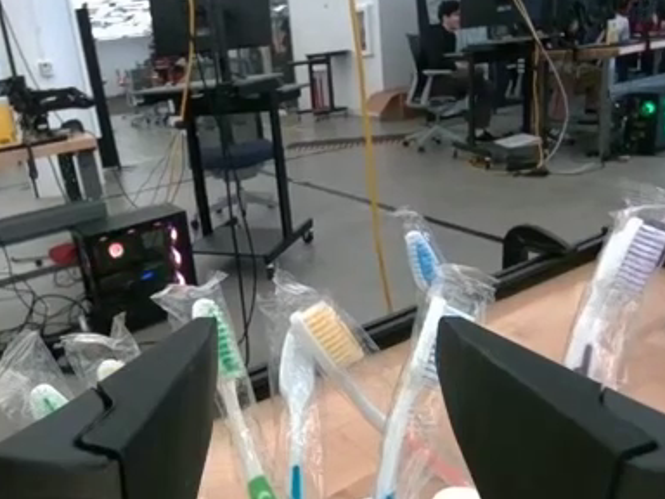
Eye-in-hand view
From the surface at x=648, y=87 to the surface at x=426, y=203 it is 1.99m.
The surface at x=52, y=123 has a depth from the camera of 2.57m.
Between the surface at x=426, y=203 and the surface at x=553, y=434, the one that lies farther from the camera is the surface at x=426, y=203.
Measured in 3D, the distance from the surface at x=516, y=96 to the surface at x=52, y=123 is 3.94m.
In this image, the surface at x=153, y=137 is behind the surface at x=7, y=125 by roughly 3.07m.
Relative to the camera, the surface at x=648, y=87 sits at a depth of 4.34m.
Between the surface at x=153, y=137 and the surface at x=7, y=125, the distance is 3.15m.
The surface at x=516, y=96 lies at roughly 5.07m from the camera.
